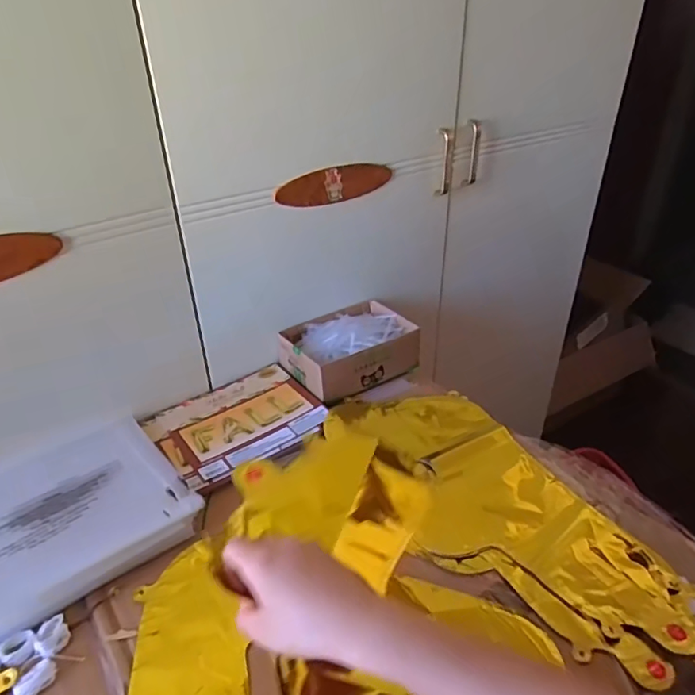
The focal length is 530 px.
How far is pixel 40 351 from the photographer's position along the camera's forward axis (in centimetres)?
62.4

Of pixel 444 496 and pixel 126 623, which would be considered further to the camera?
pixel 444 496

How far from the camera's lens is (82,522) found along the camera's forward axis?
1.865 ft

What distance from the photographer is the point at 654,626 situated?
0.49 metres

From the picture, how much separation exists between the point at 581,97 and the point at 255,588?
3.798 feet

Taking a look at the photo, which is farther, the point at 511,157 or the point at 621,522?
the point at 511,157

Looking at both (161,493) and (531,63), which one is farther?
(531,63)

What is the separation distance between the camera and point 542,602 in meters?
0.51

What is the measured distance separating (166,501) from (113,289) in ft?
0.87

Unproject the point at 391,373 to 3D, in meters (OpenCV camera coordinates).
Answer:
(0.067, 0.039, 0.806)

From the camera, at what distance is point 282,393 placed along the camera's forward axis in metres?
0.77

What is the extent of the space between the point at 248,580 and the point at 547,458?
0.45 meters

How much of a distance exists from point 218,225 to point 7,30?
306 millimetres

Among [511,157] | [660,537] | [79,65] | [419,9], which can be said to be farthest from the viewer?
[511,157]

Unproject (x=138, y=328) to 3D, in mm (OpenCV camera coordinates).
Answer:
(-272, -24, 688)

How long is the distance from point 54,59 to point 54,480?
49.5cm

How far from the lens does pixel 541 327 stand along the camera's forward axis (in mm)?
1446

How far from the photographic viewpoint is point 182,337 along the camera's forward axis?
0.73m

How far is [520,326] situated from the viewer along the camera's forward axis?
147.4 cm

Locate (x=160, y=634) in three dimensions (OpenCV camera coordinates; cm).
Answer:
(-17.0, 26.0, 48.0)

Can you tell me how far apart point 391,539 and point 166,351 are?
1.392 feet

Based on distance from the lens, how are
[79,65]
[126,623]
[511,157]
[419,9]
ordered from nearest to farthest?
[126,623]
[79,65]
[419,9]
[511,157]

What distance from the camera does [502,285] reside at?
4.752 feet
